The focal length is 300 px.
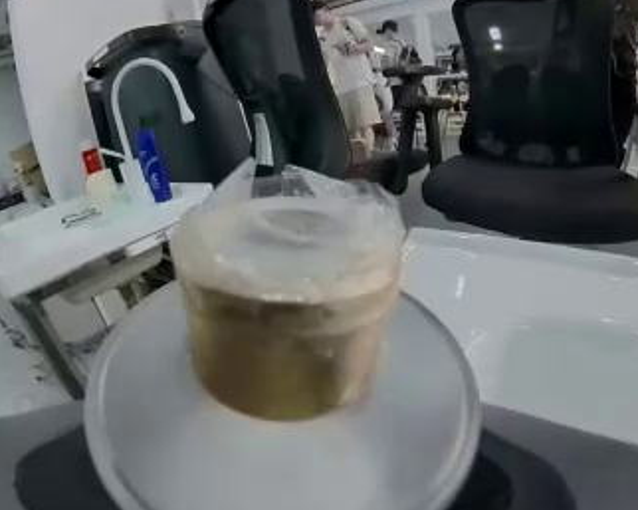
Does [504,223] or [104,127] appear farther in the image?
[104,127]

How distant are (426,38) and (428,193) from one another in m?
5.695

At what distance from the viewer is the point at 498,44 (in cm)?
77.0

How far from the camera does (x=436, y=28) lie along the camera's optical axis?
463.5 centimetres

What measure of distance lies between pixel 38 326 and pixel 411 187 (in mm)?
1047

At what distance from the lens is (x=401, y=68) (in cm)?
73.8

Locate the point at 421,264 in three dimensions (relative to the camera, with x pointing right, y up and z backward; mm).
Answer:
(108, -11, -313)

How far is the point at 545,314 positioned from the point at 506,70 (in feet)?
3.071

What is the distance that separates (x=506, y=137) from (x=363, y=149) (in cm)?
47.1

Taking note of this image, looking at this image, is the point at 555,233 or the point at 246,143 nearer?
the point at 555,233

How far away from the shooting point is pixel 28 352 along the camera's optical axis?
103.7cm

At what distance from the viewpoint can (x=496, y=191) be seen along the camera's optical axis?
22.75 inches

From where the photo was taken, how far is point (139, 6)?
1592 millimetres

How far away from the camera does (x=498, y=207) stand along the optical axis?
0.554 meters

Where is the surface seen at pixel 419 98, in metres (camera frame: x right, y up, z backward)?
(0.249, 0.376, -0.665)

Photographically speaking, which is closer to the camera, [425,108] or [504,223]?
[504,223]

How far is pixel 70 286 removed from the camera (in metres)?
0.447
